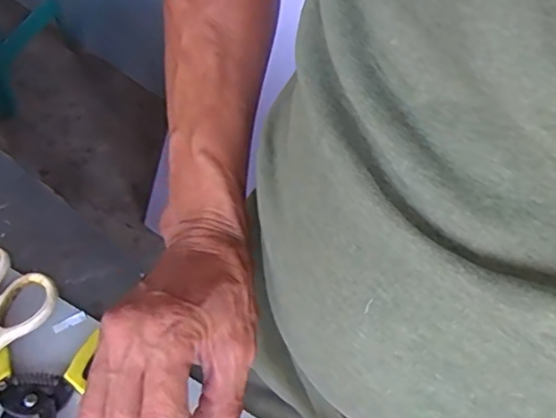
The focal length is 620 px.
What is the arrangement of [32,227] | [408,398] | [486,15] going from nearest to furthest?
1. [486,15]
2. [408,398]
3. [32,227]

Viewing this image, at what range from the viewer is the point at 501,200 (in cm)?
23.8

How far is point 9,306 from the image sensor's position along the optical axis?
438mm

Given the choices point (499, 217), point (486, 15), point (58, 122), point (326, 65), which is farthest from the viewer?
point (58, 122)

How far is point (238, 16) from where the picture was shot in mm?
385

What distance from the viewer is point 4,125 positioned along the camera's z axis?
5.314 feet

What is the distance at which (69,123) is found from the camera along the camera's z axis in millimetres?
1613

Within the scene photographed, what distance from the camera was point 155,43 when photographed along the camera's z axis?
6.062 feet

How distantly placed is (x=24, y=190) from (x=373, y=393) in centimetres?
39.3

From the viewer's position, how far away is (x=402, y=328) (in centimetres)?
25.1

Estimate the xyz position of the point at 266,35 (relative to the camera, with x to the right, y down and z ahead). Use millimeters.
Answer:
(-8, -111, 402)

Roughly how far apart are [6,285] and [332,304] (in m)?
0.297

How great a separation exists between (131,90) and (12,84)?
32.3cm

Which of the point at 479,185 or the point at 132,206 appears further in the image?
the point at 132,206

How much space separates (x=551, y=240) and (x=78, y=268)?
14.59 inches

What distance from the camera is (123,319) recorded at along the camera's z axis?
29.5 centimetres

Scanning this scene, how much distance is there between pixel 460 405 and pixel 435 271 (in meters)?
0.059

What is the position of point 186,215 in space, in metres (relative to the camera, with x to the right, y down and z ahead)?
(-0.053, 0.004, 0.357)

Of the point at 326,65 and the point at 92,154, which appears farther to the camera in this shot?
the point at 92,154

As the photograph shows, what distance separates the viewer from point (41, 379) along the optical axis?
42.4 centimetres

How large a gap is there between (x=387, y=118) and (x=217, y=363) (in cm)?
15.0

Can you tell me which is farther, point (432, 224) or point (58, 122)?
point (58, 122)

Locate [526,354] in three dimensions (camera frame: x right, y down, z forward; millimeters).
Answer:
(91, 54, 233)
